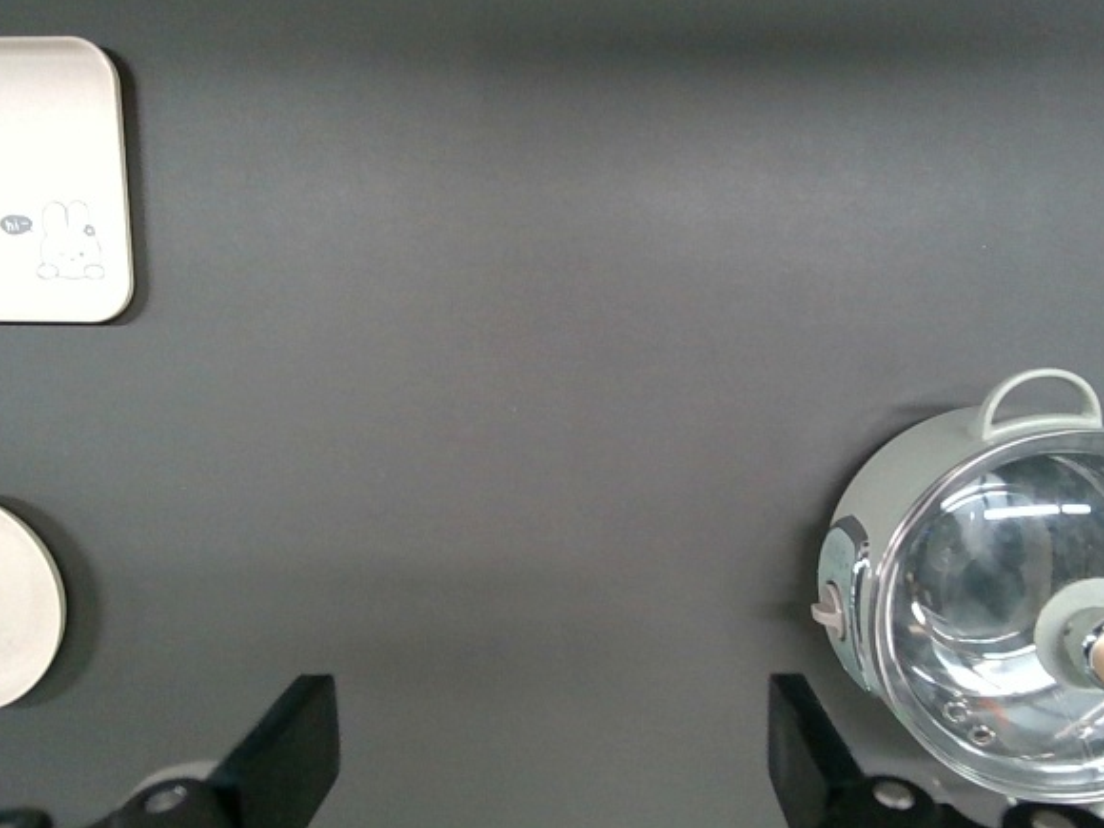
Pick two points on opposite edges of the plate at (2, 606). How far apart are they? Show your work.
Real span ≈ 16.0 cm
Edge pixels: (19, 518), (19, 697)
Span in the image = 697 - 518 = 179 px
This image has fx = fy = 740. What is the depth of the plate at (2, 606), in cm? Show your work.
Distance from the camera = focal length * real span / span in the image = 740 * 16.0 / 179 = 66.1 cm
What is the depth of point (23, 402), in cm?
62.7
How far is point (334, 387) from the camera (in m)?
0.61
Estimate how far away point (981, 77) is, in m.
0.54
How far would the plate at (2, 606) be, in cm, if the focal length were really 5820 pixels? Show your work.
Distance from the camera = focal length * real span / span in the image = 5820 * 16.0 / 179 = 520.2 cm
